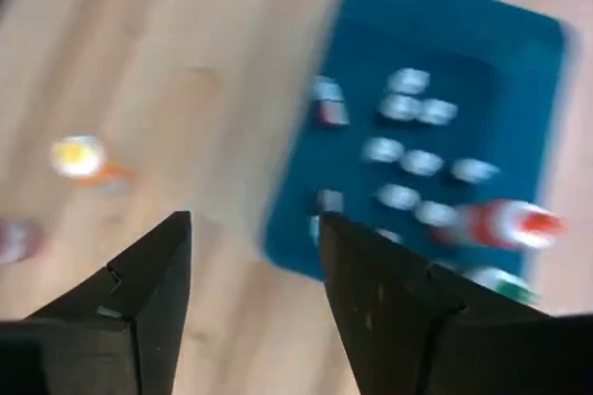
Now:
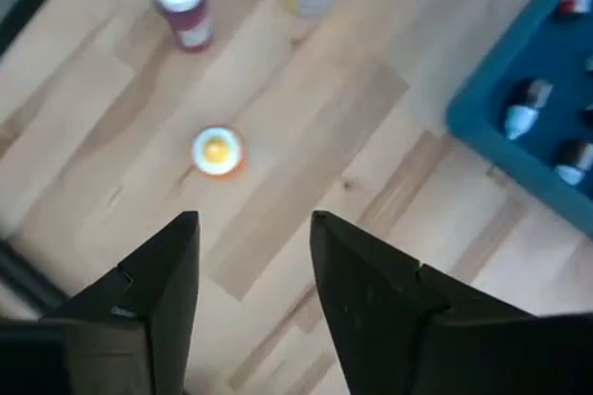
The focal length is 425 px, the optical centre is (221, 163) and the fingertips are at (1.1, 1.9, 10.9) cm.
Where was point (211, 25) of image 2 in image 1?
[26, 238]
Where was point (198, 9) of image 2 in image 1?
out of view
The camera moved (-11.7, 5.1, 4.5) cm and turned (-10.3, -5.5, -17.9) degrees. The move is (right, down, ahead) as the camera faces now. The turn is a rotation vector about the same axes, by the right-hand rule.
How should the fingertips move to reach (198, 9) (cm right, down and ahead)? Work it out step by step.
Match in image 1: out of view, so can't triangulate
Depth by eye ≈ 26.2 cm
Right of the camera = (x - centre x) · depth / focal length = (198 - 221) · 26.2 / 425 = -1.4 cm
Down from the camera = (y - centre y) · depth / focal length = (9 - 163) · 26.2 / 425 = -9.5 cm
From the fingertips = (right, down, depth) - fingertips = (-1.4, -9.5, 26.2) - (1.1, 1.9, 10.9) = (-2.5, -11.4, 15.3) cm
Would the fingertips close on that exact spot? no
